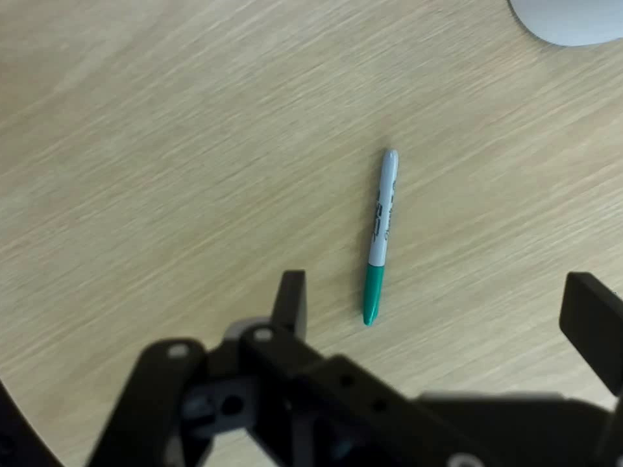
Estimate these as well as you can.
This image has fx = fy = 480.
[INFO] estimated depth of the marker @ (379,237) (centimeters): 33.1
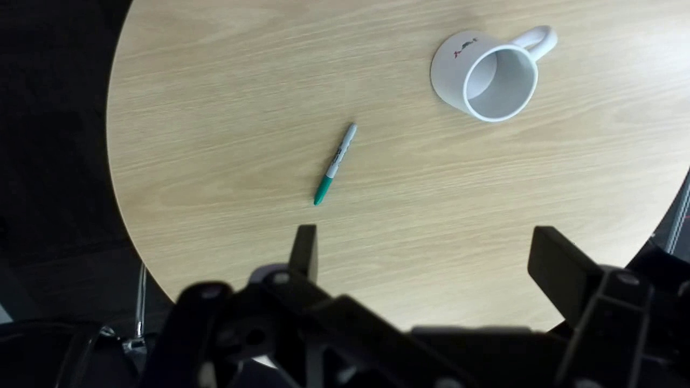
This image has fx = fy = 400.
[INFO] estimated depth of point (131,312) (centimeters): 156.2
